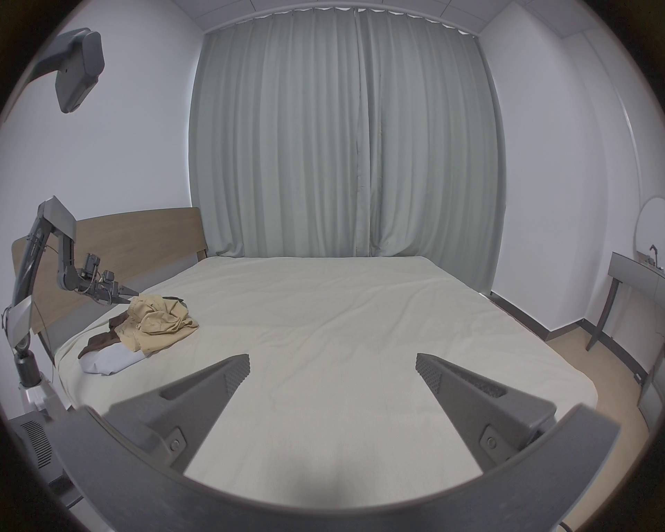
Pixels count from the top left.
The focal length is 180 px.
The distance separating the surface at 416,258 and the surface at 368,156 is roughly 0.88 m.
In camera coordinates, the surface at 365,147 has a depth of 1.17 m.
The surface at 368,156 lies at roughly 1.19 m from the camera.
